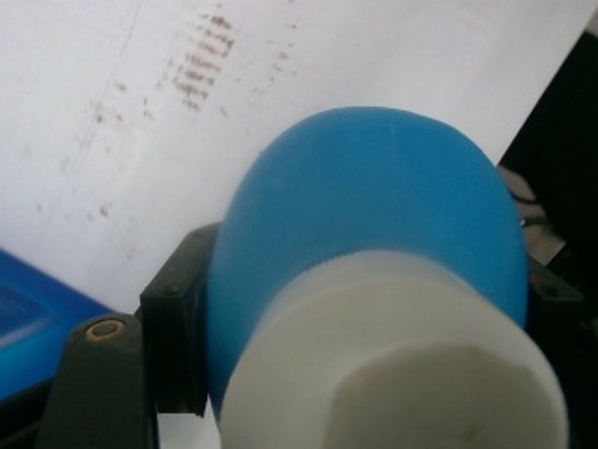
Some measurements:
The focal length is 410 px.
distance camera to point (21,135):
13.2 inches
depth of point (354,309):
2.1 inches
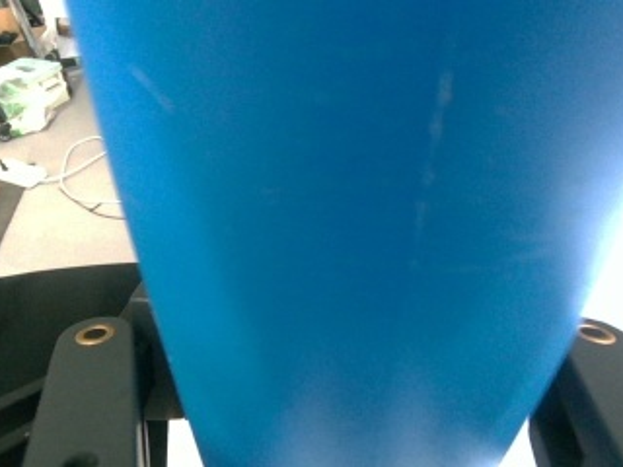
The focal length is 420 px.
distance camera to point (563,211):
1.8 inches
depth of point (65,113):
96.5 inches
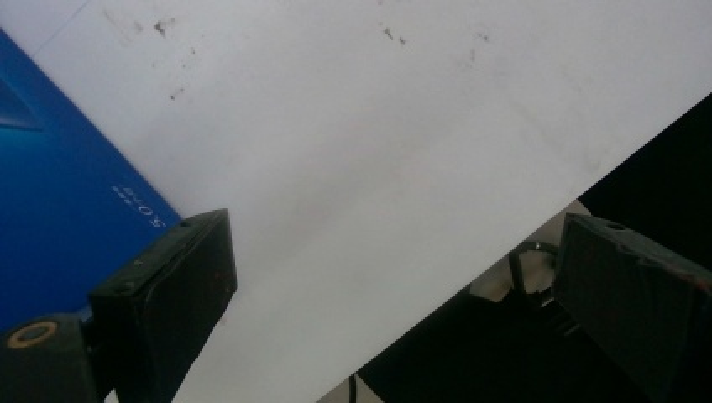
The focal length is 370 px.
distance camera to point (309,373):
10.3 inches
depth of point (558,113):
9.6 inches
